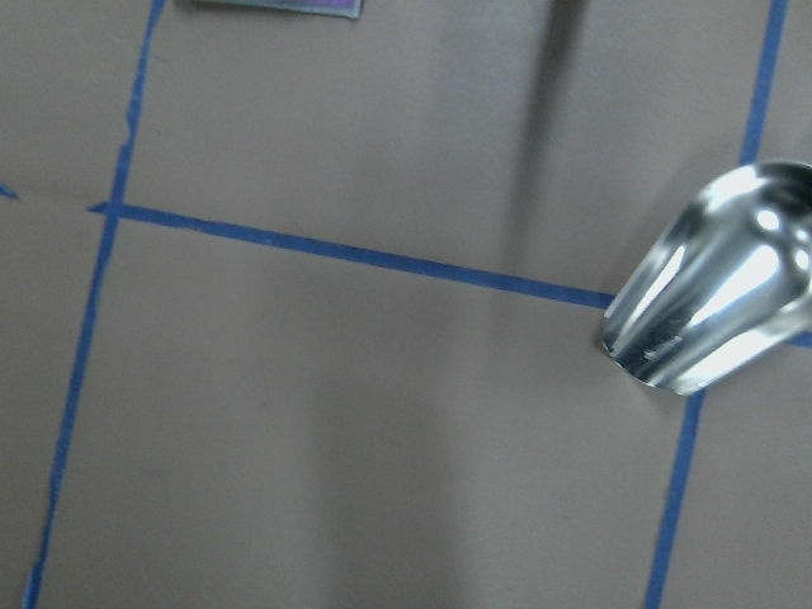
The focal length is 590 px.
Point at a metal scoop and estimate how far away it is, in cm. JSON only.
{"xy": [711, 298], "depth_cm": 34.6}
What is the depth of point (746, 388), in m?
0.362
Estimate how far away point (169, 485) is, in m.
0.398
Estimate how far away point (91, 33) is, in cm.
40.9
